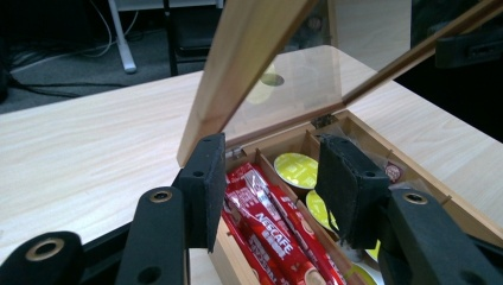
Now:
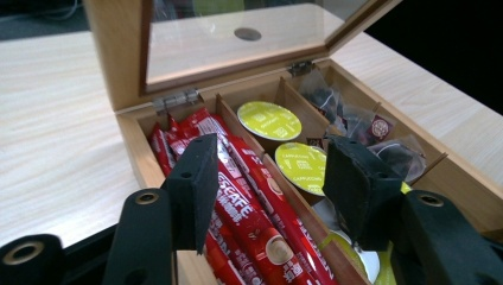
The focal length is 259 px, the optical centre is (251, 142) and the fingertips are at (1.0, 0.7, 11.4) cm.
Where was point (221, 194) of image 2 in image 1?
[268, 235]
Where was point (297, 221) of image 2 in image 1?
[326, 255]
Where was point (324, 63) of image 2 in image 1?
[342, 114]
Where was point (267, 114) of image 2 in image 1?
[297, 165]
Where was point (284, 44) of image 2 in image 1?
[308, 103]
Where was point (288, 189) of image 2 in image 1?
[318, 229]
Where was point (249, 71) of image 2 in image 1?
[281, 128]
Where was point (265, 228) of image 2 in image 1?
[303, 262]
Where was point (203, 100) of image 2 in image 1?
[246, 154]
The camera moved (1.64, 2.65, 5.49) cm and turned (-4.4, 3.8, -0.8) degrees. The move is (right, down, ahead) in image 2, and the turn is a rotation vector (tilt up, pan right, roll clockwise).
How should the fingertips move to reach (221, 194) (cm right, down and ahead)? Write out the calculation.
Match in image 1: (268, 235)
Lens distortion: small
Corrected for the turn = (268, 235) rotated by (4.4, -3.8, 0.8) degrees = (249, 213)
Disparity in x = 249 - 221 = 28 px
Pixels from centre = 249 - 251 = -2 px
Depth = (focal length * move right - pixels from centre * move ahead) / disparity = (259 * 1.64 - (-2) * 5.49) / 28 = (424.76 - (-10.98)) / 28 = 435.74 / 28 = 15.6 cm
Right of the camera = (x - centre x) * depth / focal length = (221 - 251) * 15.6 / 259 = -1.8 cm
Down from the camera = (y - centre y) * depth / focal length = (194 - 142) * 15.6 / 259 = 3.1 cm
From the fingertips = (right, down, depth) - fingertips = (-1.8, 3.1, 15.6) - (1.0, 0.7, 11.4) = (-2.8, 2.4, 4.2) cm
Between the fingers? no
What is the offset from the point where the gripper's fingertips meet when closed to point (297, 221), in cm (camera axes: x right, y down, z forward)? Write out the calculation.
Match in image 1: (326, 255)
Lens distortion: small, but the point shifts too little to triangulate reliably
Depth ≈ 16.0 cm
Right of the camera = (x - centre x) * depth / focal length = (297 - 251) * 16.0 / 259 = 2.8 cm
Down from the camera = (y - centre y) * depth / focal length = (221 - 142) * 16.0 / 259 = 4.9 cm
From the fingertips = (right, down, depth) - fingertips = (2.8, 4.9, 16.0) - (1.0, 0.7, 11.4) = (1.8, 4.2, 4.6) cm
Between the fingers? no
